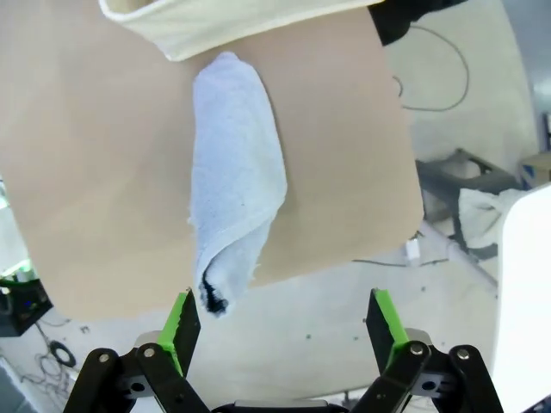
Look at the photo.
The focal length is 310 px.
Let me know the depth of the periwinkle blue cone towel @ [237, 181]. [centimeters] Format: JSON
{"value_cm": 22.7}
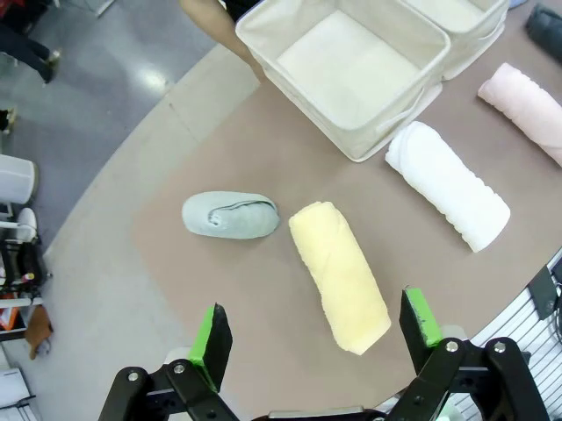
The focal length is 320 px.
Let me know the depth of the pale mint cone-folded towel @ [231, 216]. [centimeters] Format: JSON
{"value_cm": 39.8}
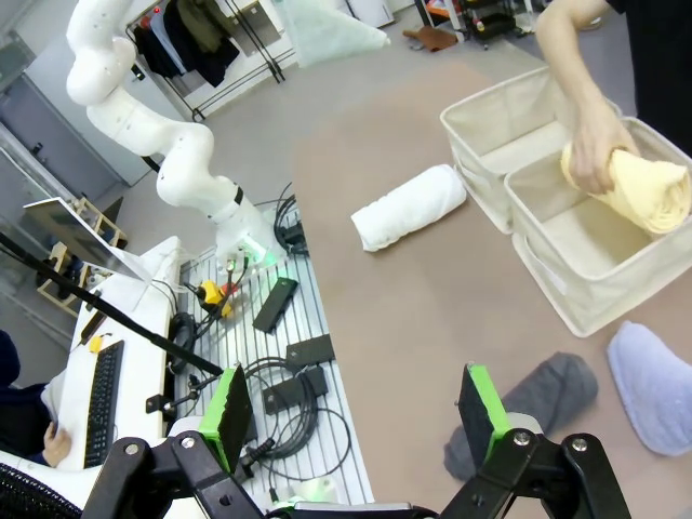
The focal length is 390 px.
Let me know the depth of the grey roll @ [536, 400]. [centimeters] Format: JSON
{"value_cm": 41.1}
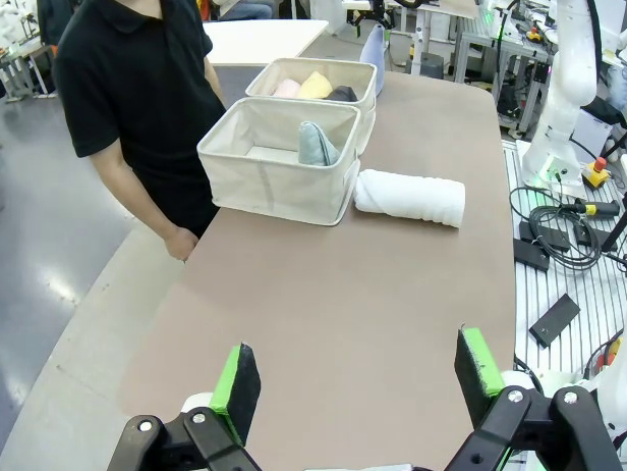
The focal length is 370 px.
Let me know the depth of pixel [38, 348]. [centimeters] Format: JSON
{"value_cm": 144.7}
